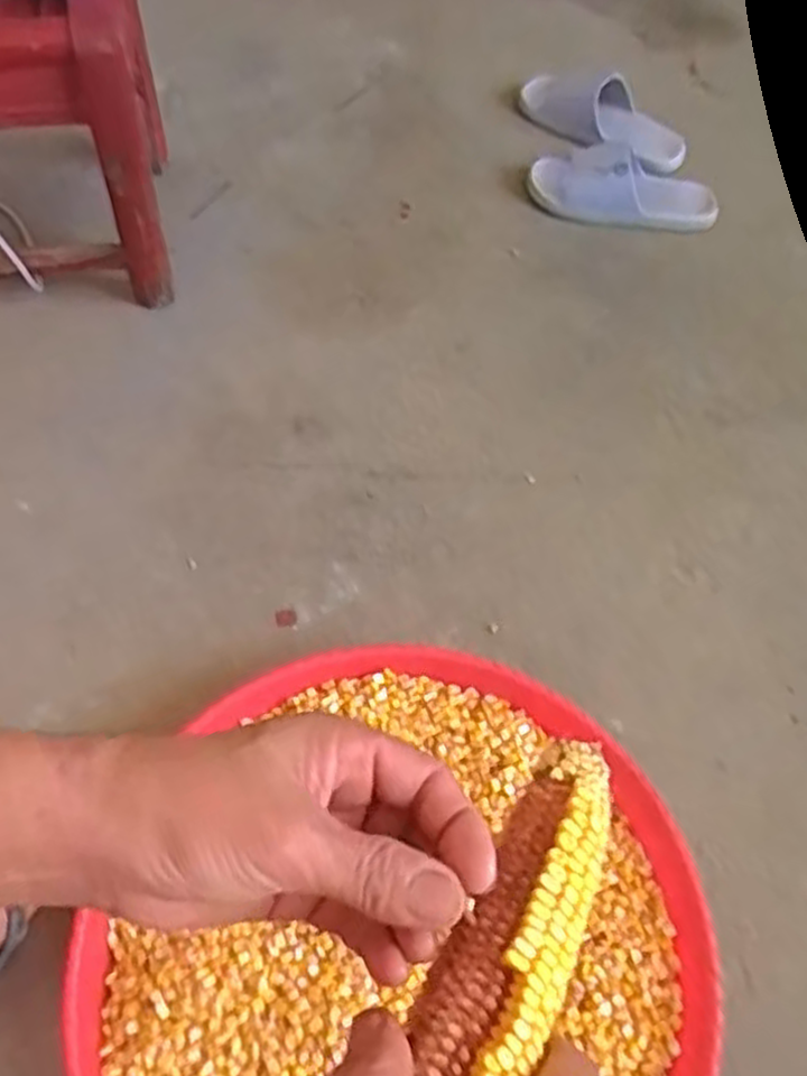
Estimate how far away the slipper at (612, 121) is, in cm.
119.5
